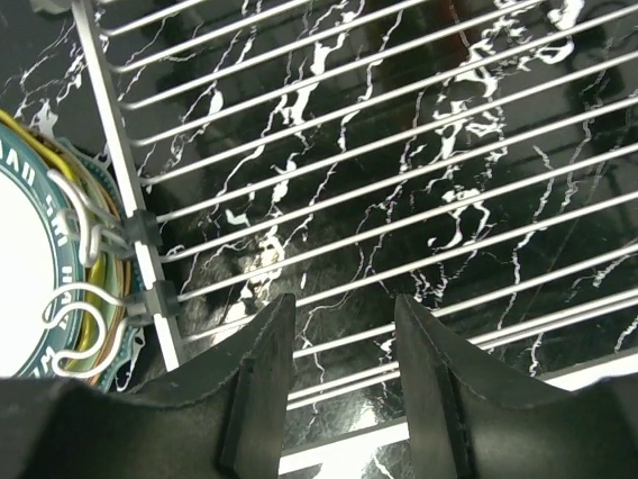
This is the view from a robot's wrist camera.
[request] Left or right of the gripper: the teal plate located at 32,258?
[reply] Relative to the gripper, the teal plate located at 32,258 is on the left.
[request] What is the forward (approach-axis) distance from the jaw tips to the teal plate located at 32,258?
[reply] Depth-wise, along the approach, the teal plate located at 32,258 lies in front of the fingers by 0.073 meters.
